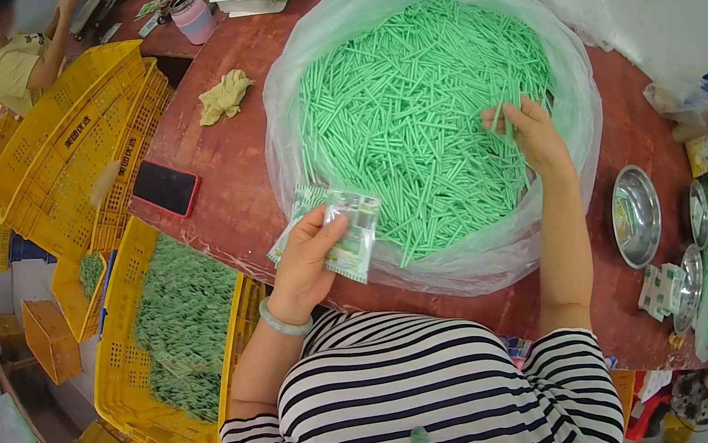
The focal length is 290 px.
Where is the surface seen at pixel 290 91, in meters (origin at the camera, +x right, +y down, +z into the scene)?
(-0.092, -0.182, 0.366)

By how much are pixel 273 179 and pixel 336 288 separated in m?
0.19

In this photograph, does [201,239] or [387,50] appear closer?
[387,50]

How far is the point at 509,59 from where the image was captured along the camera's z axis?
1.301 ft

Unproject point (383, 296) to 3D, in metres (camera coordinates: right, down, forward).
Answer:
(0.044, 0.112, 0.416)

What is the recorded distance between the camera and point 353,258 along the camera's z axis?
1.009 feet

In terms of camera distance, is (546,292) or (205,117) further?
(205,117)

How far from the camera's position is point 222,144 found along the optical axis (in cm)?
44.6

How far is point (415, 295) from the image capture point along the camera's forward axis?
0.41m

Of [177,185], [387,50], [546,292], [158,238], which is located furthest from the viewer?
[158,238]

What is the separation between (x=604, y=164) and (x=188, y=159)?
2.703 ft

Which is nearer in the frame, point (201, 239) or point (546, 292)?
point (546, 292)

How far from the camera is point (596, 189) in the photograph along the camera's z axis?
16.14 inches

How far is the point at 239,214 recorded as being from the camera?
43.1 centimetres

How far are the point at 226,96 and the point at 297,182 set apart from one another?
20.8 centimetres

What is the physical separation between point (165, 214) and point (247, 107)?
0.24m

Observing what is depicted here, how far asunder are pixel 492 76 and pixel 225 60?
0.51 metres

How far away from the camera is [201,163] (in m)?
0.44

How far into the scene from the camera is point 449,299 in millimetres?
409

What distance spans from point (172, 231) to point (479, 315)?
53.9cm

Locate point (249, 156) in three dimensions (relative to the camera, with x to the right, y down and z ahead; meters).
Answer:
(-0.175, -0.107, 0.445)

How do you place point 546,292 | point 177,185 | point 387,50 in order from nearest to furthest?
point 546,292
point 387,50
point 177,185

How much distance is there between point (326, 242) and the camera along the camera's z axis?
0.30 m
